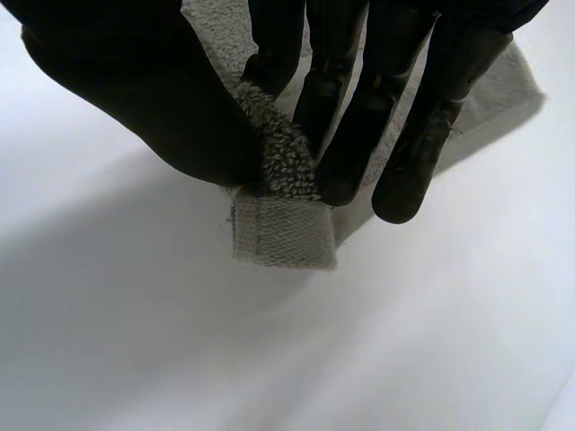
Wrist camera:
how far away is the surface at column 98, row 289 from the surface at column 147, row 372 58 mm
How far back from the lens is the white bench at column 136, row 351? 211 mm
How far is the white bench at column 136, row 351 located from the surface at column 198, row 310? 43 mm
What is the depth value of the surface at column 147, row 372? 211 mm
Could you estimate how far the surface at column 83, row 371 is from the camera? 203 mm
